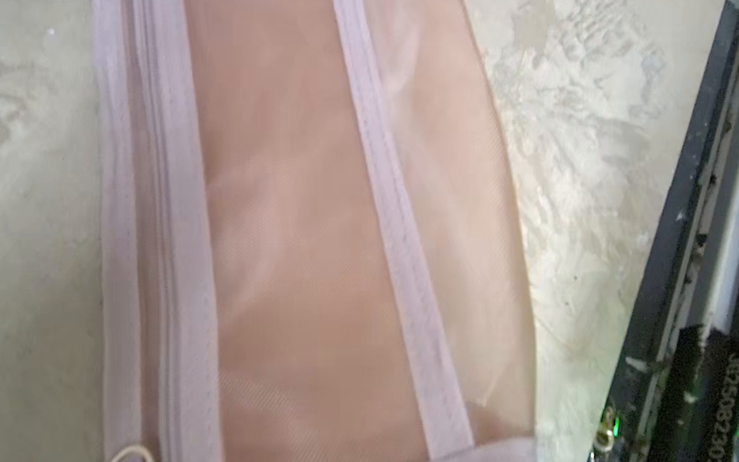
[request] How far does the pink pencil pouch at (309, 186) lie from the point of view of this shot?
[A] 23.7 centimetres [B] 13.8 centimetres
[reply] B
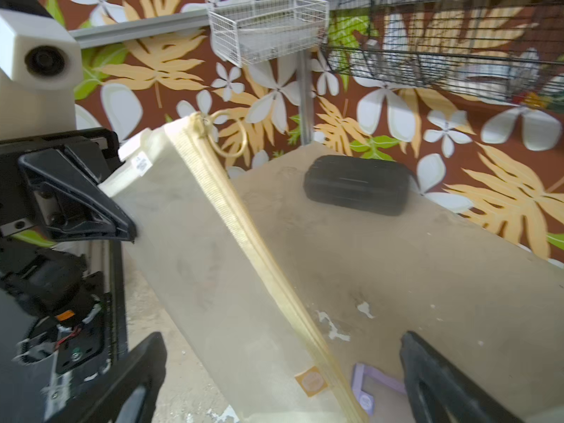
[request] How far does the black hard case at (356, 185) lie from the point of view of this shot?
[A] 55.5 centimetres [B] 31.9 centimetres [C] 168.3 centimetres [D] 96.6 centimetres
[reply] A
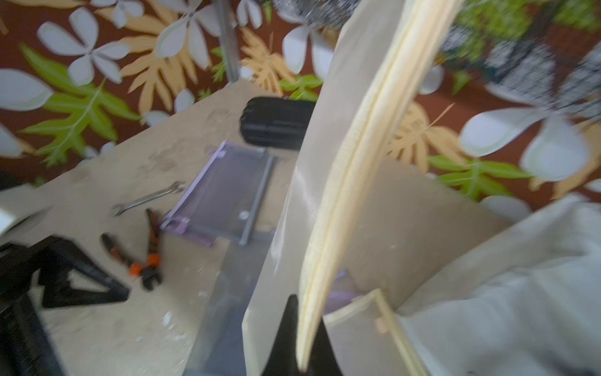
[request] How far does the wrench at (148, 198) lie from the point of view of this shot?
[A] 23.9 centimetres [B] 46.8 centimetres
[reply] B
